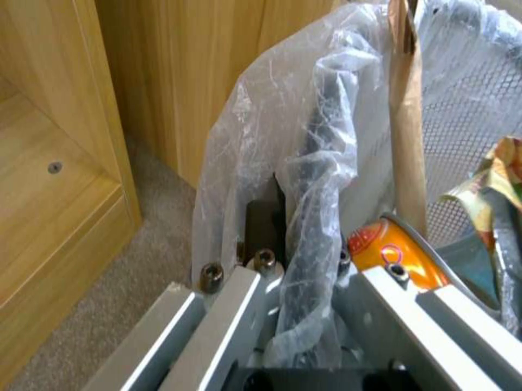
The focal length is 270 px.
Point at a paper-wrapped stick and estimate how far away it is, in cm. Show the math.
Pixel: (406, 65)
Opposite edges: (389, 119), (421, 117)
Size in the image = sqrt((421 - 389)**2 + (119 - 117)**2) = 32 px
Real size ~ 1.7 cm
Depth = focal length * real size / size in the image = 270 * 1.7 / 32 = 14.3 cm
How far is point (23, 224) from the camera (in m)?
0.290
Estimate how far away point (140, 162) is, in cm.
46.4
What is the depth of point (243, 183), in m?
0.133
